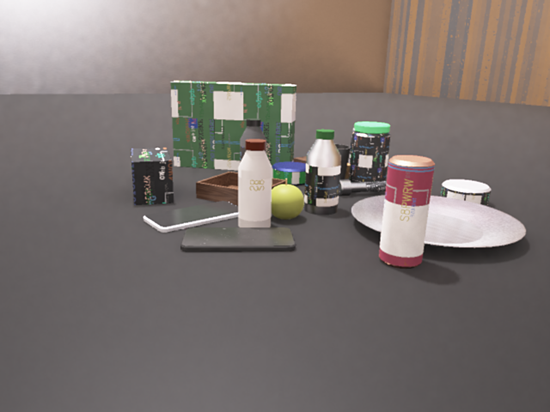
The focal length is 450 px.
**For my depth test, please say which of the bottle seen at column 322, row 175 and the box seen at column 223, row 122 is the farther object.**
the box

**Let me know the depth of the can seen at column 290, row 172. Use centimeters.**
92.2 centimeters

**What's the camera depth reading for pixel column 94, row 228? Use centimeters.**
66.0 centimeters

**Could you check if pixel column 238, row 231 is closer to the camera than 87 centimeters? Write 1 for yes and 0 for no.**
1

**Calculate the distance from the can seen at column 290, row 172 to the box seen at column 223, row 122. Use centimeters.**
22.2 centimeters

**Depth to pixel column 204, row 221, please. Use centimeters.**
68.7 centimeters

